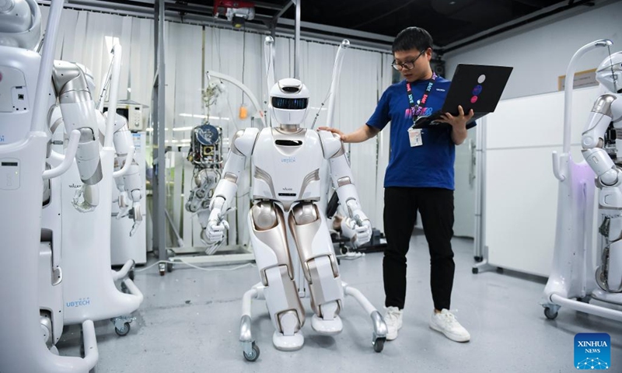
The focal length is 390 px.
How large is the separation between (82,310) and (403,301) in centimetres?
162

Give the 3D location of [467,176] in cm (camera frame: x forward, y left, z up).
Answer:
(544, -216, 14)

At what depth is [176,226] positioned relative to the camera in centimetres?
434

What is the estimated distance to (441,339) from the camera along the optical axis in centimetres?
204

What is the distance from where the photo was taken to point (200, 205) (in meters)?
3.86

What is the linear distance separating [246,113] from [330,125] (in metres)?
2.44

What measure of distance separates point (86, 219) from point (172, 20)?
3.08m

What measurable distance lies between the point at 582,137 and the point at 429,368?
5.05ft

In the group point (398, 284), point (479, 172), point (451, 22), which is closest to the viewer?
point (398, 284)

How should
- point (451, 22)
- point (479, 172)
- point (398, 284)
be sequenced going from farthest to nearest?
point (451, 22) > point (479, 172) > point (398, 284)

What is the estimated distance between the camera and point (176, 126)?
14.3 feet

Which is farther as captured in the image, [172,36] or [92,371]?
[172,36]

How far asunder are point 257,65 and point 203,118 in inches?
36.3

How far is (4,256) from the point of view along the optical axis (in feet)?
4.14

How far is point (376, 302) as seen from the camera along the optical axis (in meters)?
2.68

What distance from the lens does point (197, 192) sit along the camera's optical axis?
3826 millimetres

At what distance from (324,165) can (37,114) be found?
133 centimetres

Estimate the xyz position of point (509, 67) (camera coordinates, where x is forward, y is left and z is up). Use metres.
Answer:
(1.71, -0.86, 0.51)

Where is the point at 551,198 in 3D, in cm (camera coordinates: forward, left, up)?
(317, -193, -10)

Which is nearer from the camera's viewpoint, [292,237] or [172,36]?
[292,237]

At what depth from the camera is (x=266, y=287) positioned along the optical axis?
6.07 feet

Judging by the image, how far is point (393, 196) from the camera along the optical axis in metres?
2.03

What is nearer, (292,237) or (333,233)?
(292,237)
